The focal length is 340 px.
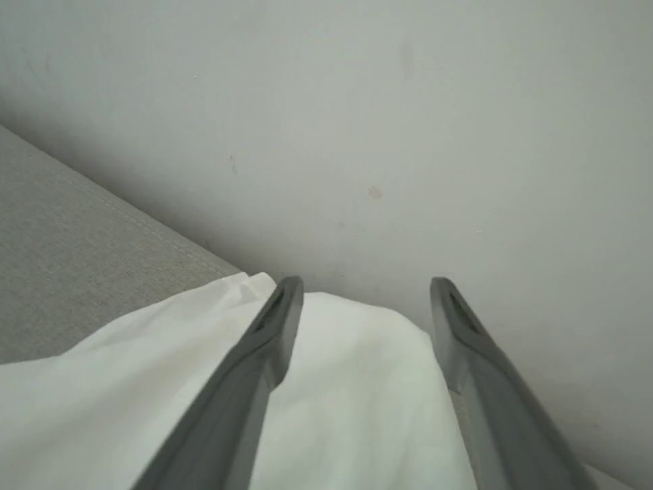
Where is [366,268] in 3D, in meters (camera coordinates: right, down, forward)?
(0.033, 0.019, 0.273)

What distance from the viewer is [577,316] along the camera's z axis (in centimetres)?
19.6

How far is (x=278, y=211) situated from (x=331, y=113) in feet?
0.362

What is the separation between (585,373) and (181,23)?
1.184 ft

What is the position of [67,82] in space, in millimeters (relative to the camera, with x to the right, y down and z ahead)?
(-235, -148, 321)

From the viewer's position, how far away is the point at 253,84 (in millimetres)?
210

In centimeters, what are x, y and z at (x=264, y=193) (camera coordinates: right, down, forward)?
(-4.9, -4.1, 27.6)

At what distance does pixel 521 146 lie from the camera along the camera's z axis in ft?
0.491

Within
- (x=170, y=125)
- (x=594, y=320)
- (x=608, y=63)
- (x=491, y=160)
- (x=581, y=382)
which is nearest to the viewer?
(x=608, y=63)

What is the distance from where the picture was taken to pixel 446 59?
14.3cm

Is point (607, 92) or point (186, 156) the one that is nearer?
point (607, 92)

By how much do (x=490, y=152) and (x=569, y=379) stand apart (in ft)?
0.657

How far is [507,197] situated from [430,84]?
0.235 feet

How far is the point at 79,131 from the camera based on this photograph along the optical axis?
1.218 feet

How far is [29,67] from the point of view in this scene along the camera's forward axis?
13.50 inches

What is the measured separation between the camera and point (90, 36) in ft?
0.852

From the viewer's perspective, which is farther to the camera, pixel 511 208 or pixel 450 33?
pixel 511 208

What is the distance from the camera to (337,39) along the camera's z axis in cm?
16.3

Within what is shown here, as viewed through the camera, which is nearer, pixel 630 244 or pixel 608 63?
pixel 608 63

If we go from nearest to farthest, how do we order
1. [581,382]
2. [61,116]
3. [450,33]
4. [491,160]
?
[450,33] → [491,160] → [581,382] → [61,116]

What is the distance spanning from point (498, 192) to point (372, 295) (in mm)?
153

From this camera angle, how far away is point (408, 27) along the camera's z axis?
0.143 m

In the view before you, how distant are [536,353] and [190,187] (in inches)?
12.98
